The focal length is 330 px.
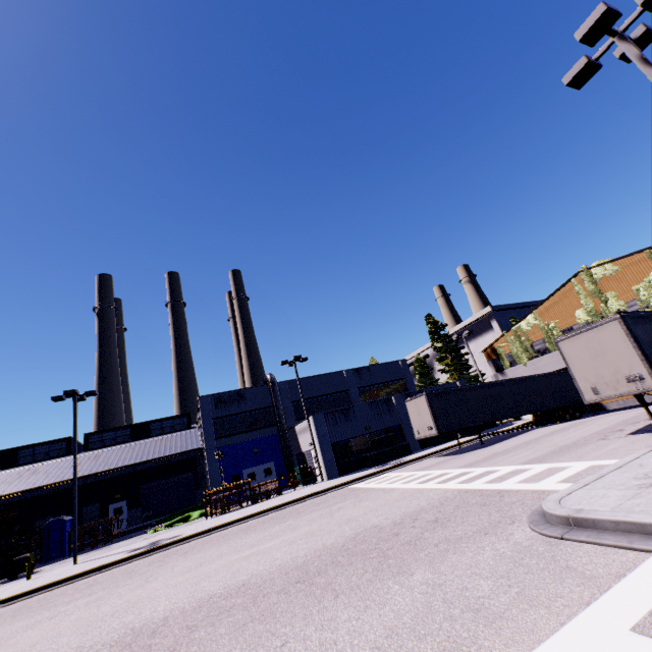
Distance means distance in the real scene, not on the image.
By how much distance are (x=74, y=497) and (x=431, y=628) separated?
23326 millimetres

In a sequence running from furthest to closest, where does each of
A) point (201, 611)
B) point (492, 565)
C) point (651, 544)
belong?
point (201, 611), point (492, 565), point (651, 544)

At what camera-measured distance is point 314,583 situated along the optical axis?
275 inches

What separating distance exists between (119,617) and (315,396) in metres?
27.8

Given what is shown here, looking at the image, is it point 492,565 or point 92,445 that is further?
point 92,445

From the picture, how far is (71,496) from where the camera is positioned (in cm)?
3116

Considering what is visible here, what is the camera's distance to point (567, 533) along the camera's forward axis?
5797mm

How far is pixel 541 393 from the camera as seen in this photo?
25.8 m

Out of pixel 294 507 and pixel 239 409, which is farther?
pixel 239 409

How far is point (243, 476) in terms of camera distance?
30.4 metres

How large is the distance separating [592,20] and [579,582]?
37.6 ft

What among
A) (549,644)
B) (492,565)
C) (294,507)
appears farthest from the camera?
(294,507)

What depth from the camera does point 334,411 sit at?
90.1 ft

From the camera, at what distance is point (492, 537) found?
6.72m

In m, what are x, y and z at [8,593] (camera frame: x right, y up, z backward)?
(-14.70, -12.39, -15.10)

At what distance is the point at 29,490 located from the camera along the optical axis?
2581 cm

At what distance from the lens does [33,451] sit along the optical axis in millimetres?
33969

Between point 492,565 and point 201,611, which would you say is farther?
point 201,611

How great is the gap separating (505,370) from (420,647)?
111 feet

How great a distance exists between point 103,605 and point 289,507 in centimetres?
1013

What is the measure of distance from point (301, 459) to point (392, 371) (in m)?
15.9

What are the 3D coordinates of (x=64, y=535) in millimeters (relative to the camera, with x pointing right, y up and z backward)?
(-20678, -16566, -25797)

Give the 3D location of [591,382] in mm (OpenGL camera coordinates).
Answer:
(10513, -2240, -12914)
